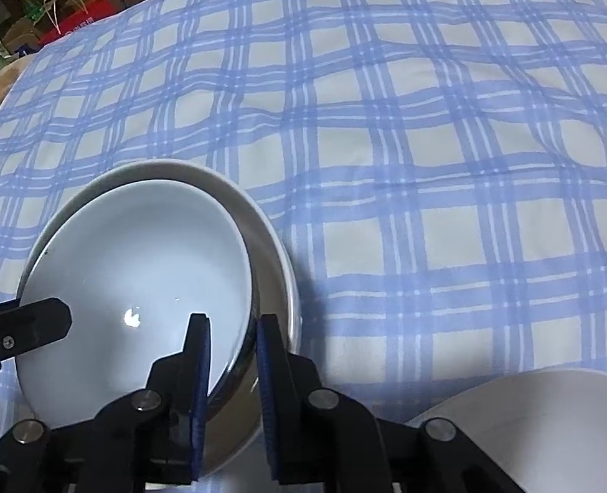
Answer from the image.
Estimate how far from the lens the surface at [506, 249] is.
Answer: 0.166 m
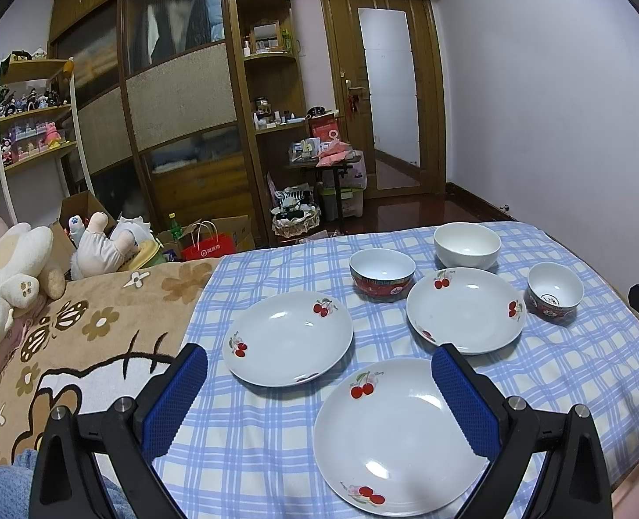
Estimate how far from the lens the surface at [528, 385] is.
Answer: 0.235 m
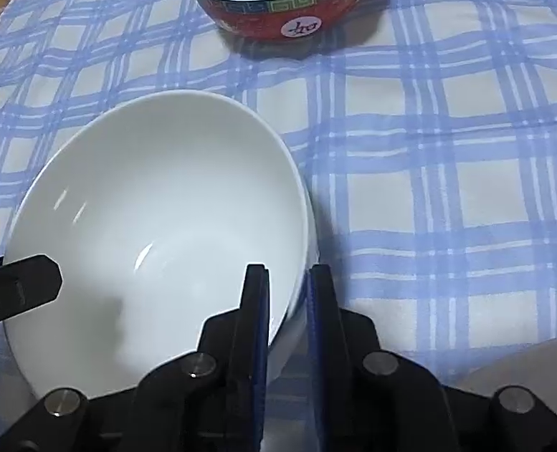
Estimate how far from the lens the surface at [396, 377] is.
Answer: 0.078 m
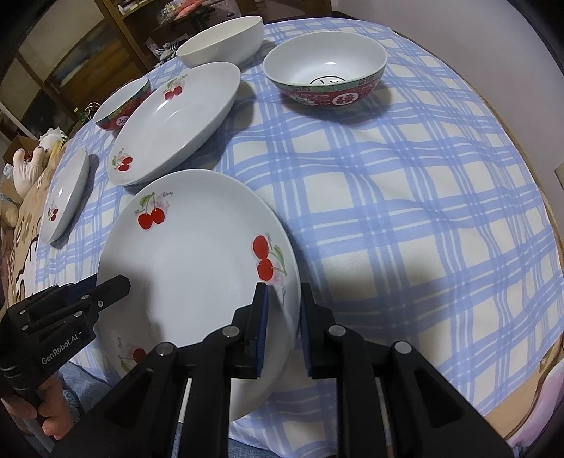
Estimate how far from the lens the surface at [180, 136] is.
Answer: 0.199 m
